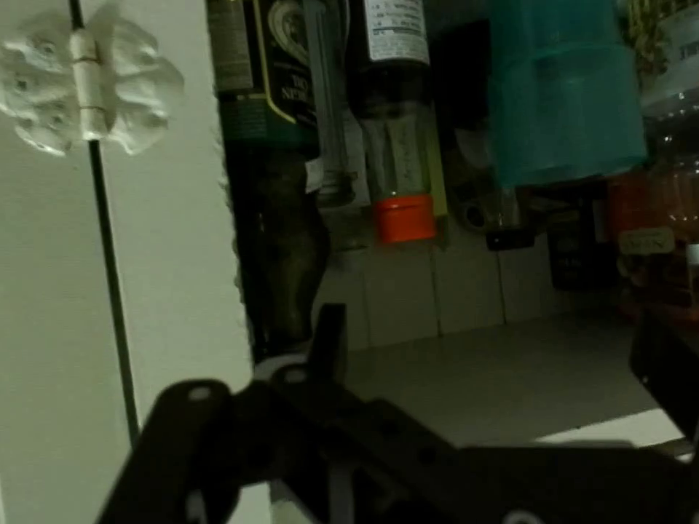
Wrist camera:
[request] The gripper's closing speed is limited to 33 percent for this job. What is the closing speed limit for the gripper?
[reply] The gripper's closing speed is limited to 33 percent.
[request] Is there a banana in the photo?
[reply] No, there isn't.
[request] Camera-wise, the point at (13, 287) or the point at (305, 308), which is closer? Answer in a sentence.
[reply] The nearer to the camera, of the point at (13, 287) and the point at (305, 308), is the point at (13, 287).
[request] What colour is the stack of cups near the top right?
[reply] Teal.
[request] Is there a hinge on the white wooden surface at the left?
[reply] Yes, there is.
